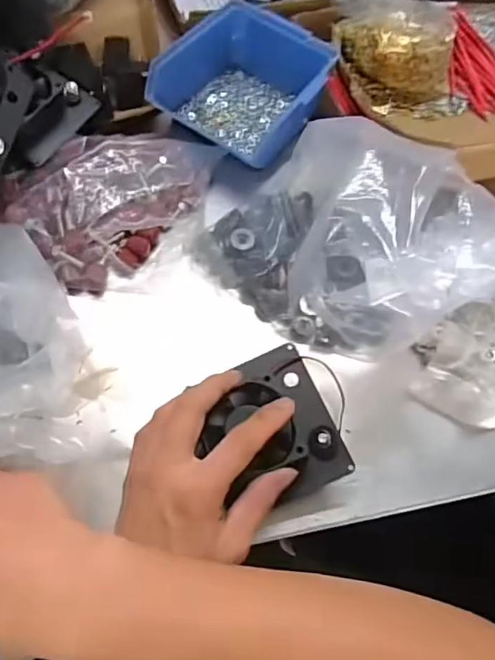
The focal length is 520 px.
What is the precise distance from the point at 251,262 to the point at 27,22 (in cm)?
27.8

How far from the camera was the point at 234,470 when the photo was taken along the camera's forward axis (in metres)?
0.302

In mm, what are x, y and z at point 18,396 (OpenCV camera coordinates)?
(-158, 46, 342)

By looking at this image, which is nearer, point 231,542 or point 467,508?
point 231,542

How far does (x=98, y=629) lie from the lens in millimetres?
238

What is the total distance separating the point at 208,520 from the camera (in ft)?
0.958

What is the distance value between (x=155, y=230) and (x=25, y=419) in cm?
18.4

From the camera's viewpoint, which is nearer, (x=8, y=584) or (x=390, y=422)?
(x=8, y=584)

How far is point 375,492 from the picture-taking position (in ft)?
1.212

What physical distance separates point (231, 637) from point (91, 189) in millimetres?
324

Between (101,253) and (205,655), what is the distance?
28.9cm

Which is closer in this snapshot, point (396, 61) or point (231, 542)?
point (231, 542)

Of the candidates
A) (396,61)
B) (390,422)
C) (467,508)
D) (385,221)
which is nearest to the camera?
(385,221)

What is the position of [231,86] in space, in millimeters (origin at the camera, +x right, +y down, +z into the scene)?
(-18, -243, 517)

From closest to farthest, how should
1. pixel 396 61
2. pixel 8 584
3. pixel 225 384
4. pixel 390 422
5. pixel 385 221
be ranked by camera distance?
pixel 8 584
pixel 385 221
pixel 225 384
pixel 390 422
pixel 396 61

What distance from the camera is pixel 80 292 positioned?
0.414 meters

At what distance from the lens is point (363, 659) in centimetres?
26.3

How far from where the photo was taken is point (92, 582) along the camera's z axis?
0.241 m

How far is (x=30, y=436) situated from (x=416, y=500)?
270mm

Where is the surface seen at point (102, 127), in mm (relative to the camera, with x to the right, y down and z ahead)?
(-135, -187, 468)

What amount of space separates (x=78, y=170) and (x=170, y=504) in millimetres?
273

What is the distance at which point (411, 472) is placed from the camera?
0.379 m

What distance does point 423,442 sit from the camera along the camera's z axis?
39.1cm
